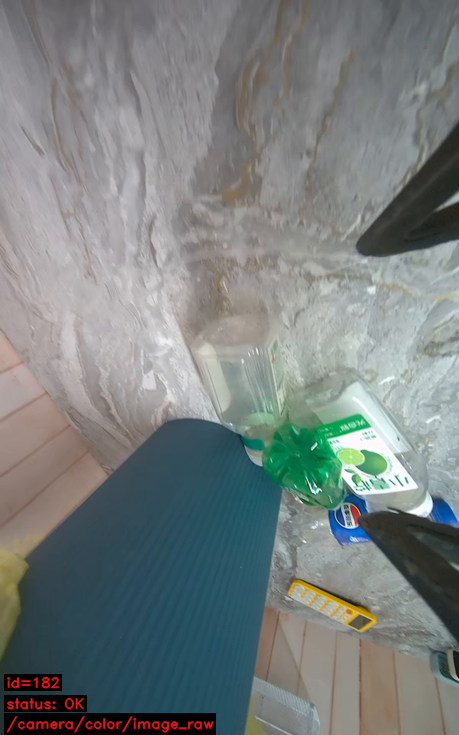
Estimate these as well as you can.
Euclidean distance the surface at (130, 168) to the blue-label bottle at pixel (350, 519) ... 38.6 cm
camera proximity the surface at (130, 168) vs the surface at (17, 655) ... The surface at (17, 655)
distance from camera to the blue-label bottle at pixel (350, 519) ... 28.6 cm
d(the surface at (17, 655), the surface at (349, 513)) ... 28.2 cm
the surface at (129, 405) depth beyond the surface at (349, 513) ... 8.3 cm
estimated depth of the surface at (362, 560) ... 39.1 cm
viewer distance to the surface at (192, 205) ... 20.0 cm
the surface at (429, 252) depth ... 16.7 cm
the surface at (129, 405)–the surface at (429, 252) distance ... 34.8 cm
